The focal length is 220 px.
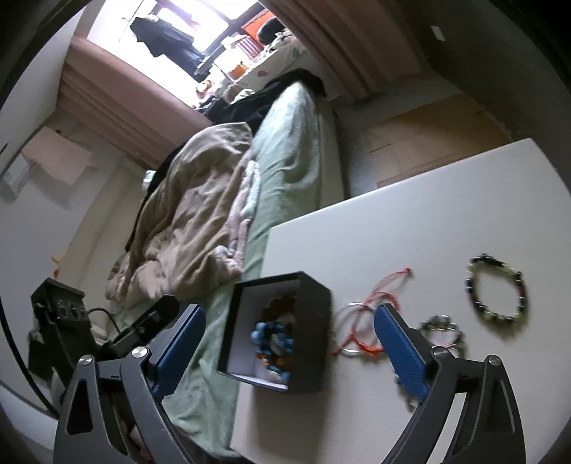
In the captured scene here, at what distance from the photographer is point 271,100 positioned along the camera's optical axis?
34.62 inches

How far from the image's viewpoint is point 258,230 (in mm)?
417

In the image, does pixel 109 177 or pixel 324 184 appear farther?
pixel 109 177

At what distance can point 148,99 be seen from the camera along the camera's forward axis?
3.976 feet

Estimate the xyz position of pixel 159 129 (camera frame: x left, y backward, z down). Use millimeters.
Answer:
(1139, -1496, -1022)

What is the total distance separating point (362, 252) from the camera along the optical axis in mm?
236

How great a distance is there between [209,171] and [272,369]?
1.757ft

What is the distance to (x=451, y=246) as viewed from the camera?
0.167 m

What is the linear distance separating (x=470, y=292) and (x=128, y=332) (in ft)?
0.874

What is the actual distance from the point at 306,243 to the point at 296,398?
198 mm

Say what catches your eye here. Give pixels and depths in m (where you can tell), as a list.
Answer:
- table [410, 214]: 0.213 m
- box [307, 332]: 0.188 m
- blue bracelet [273, 337]

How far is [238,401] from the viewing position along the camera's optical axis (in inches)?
9.21

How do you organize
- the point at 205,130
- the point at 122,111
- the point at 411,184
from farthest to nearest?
1. the point at 122,111
2. the point at 205,130
3. the point at 411,184

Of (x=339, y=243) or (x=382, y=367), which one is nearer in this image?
(x=382, y=367)

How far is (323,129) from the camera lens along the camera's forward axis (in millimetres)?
868

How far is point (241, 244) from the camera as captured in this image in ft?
1.341

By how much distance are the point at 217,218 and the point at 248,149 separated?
27.1cm

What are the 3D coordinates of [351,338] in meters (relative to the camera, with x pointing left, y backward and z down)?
(-0.061, -0.196, 0.091)
